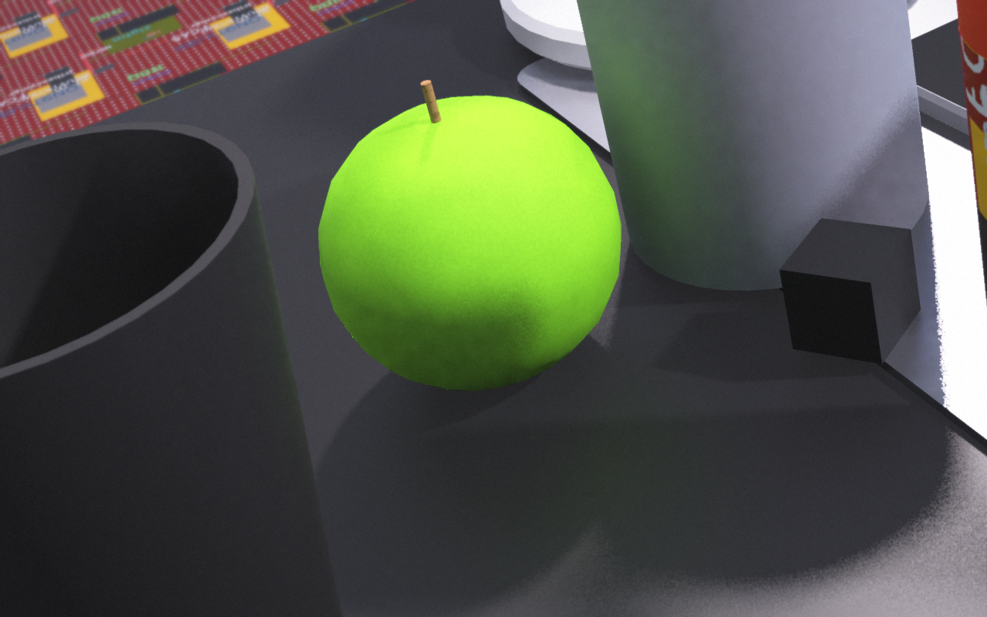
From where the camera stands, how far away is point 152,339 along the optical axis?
0.298 m

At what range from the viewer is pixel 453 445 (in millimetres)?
435

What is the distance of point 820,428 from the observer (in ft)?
1.340

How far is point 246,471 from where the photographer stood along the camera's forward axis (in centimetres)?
32.7

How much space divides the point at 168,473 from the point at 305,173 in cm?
27.3

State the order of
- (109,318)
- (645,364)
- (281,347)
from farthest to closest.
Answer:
(645,364) → (109,318) → (281,347)

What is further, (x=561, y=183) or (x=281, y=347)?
(x=561, y=183)

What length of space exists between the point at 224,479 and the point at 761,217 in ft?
0.572

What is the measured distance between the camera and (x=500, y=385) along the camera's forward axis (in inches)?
17.18

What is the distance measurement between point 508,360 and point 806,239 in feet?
0.251

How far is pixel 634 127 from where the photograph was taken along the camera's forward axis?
1.468ft

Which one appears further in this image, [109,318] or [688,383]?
[688,383]

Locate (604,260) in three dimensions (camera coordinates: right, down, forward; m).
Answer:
(0.026, -0.011, 0.427)

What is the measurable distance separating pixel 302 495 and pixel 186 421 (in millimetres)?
45

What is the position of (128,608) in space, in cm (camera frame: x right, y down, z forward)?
(-6.6, 5.4, 32.4)

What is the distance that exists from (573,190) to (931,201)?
10.9 cm

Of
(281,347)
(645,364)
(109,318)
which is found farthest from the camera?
(645,364)

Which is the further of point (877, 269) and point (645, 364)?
point (645, 364)

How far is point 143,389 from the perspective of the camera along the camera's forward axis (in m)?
0.301

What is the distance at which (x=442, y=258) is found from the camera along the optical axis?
40.9cm

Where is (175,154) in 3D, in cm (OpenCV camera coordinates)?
(-6.3, -3.0, 35.5)

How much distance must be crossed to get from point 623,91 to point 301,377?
11.4 centimetres

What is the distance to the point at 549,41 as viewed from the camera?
0.587 metres
